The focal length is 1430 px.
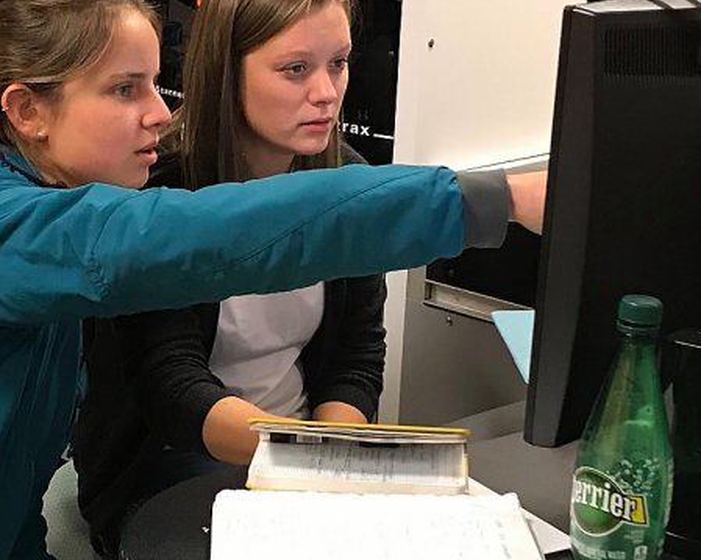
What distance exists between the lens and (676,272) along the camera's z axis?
3.59 feet

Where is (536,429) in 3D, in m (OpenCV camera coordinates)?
(0.14, 0.11, 1.09)

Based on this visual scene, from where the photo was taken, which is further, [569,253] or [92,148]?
[92,148]

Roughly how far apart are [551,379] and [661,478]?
0.11m

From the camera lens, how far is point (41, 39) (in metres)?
1.33

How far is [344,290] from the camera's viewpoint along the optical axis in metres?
1.81

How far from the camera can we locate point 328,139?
69.9 inches

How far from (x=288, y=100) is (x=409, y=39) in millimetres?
430

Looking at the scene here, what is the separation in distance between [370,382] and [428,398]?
19.1 inches

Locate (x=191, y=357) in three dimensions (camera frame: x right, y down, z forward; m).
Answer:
(-0.18, 0.09, 1.61)

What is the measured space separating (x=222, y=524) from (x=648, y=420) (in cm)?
33

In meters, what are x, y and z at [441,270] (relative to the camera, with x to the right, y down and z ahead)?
(0.13, -0.01, 2.12)

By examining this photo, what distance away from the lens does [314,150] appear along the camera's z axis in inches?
68.9

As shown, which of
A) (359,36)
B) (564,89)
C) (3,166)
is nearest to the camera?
(564,89)

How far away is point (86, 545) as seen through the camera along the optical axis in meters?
1.66

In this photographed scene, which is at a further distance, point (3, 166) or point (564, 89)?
point (3, 166)

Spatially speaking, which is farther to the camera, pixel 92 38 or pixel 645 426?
pixel 92 38

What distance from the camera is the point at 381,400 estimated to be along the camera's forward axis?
2247 mm

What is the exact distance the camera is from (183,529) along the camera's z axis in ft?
3.69

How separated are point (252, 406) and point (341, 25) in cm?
51

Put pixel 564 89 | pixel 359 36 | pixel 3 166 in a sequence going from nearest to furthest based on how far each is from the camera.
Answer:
pixel 564 89
pixel 3 166
pixel 359 36

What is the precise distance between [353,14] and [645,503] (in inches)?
47.3

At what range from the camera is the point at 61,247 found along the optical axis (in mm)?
1059
